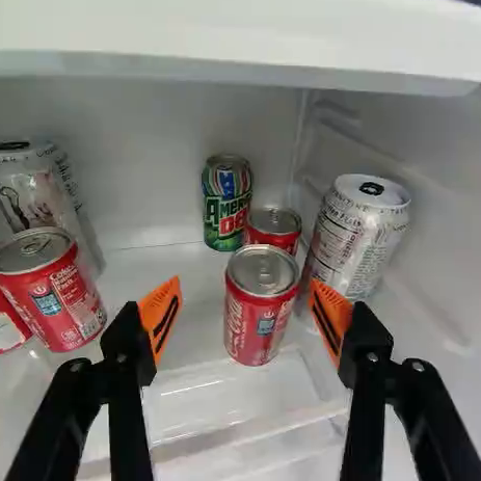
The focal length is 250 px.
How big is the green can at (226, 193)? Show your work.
True size: about 12.7 cm
Opposite edges: (226, 154), (226, 250)
Apparent size = 250 - 154 = 96 px
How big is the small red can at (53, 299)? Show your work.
True size: about 10.8 cm
Opposite edges: (22, 232), (75, 347)
Apparent size = sqrt((75 - 22)^2 + (347 - 232)^2) = 127 px
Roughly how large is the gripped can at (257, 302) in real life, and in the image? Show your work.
True size: about 10.8 cm
Opposite edges: (246, 363), (268, 245)
Apparent size = sqrt((268 - 246)^2 + (363 - 245)^2) = 120 px
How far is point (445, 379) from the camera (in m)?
0.187
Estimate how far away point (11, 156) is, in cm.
19.4
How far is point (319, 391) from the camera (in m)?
0.234
